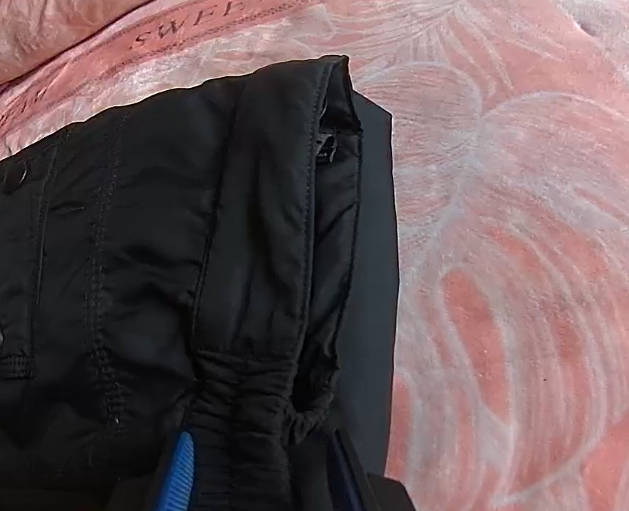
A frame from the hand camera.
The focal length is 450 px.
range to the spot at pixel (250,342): 135 millimetres.
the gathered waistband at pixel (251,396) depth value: 130 millimetres.
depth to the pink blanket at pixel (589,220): 173 millimetres.
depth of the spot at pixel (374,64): 278 millimetres.
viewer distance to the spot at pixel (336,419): 135 millimetres.
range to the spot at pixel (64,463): 141 millimetres.
